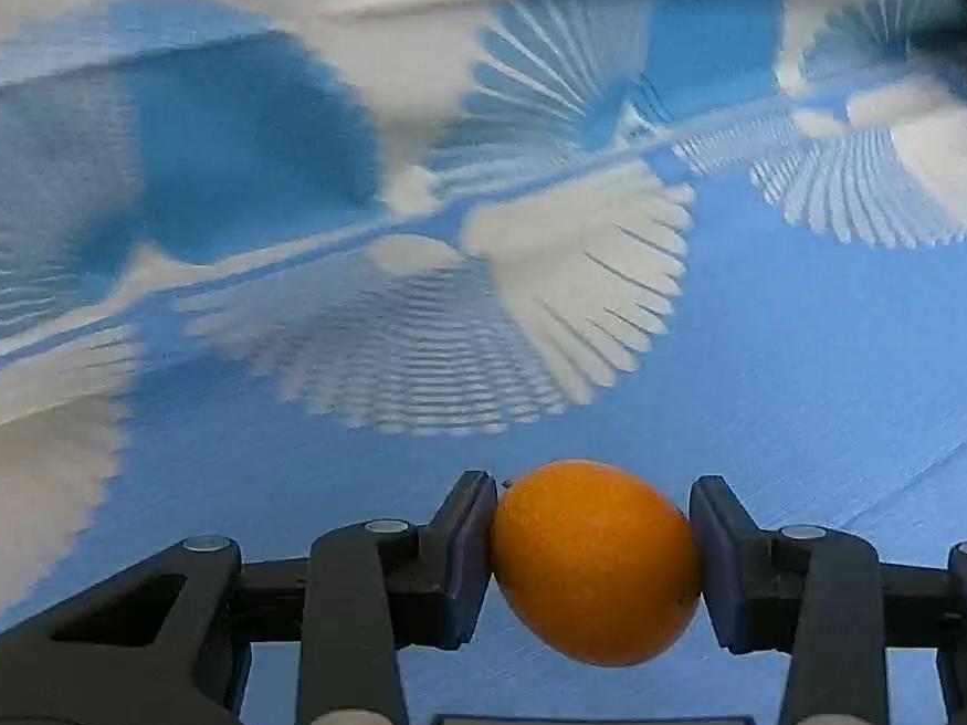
| the smooth oval orange fruit at (594, 556) grasp width | 3.4 cm |
